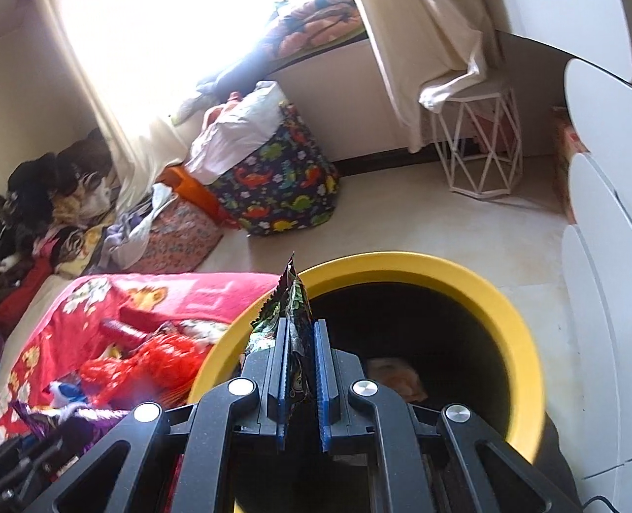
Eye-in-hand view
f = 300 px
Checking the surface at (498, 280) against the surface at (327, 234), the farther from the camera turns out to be the surface at (327, 234).
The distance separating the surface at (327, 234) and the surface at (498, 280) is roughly 70.5 centimetres.
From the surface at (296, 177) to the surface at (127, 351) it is 96.3 centimetres.
